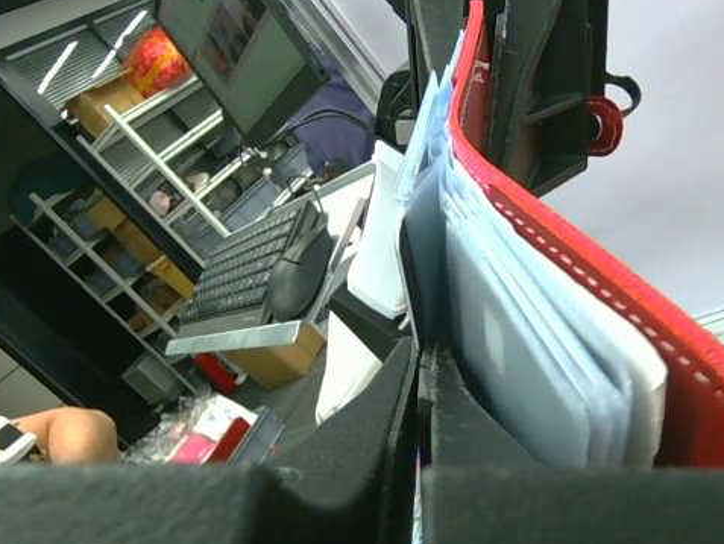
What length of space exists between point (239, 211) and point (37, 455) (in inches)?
144.25

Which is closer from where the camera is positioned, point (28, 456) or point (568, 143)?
point (568, 143)

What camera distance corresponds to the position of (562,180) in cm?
22.1

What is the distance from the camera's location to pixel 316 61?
575 mm

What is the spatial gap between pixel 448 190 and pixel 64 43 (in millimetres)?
5006

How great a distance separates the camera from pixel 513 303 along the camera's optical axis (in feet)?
0.333

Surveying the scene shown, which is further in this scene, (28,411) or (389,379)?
(28,411)

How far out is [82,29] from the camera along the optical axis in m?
4.585

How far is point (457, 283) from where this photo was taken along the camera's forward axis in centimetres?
12.0

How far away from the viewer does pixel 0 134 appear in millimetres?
4406

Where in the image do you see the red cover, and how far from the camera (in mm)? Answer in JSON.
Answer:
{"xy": [679, 351], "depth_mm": 78}

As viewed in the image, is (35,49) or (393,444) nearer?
(393,444)

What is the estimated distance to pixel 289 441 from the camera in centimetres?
364.6

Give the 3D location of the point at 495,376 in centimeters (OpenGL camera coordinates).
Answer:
(2.3, -1.8, -11.1)

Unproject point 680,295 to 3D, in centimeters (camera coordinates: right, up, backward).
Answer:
(37.8, -2.8, -73.0)

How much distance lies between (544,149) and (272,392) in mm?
4356

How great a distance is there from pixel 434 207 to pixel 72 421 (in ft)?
3.496

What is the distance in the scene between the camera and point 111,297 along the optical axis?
4.658m
